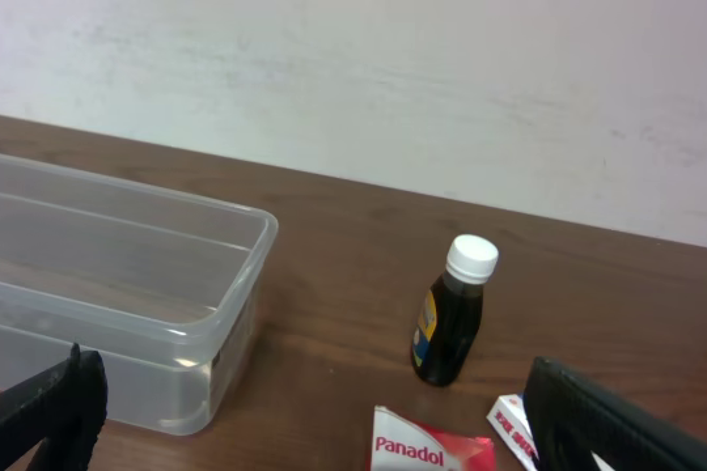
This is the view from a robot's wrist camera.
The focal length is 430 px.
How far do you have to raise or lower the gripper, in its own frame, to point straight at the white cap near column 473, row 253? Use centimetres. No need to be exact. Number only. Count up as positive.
-5
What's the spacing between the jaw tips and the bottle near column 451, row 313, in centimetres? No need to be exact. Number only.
21
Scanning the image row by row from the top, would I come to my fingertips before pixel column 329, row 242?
no
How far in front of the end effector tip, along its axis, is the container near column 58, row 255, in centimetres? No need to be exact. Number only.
24
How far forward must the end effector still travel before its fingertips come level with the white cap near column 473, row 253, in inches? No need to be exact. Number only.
7
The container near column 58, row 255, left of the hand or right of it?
left
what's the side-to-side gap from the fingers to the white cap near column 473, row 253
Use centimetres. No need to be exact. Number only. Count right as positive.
+10
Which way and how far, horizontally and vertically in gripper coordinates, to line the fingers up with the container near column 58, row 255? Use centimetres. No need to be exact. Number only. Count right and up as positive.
[-21, -9]
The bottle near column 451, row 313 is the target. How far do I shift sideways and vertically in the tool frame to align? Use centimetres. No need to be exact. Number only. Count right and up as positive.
[+9, -10]
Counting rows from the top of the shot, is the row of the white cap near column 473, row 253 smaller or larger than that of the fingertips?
smaller
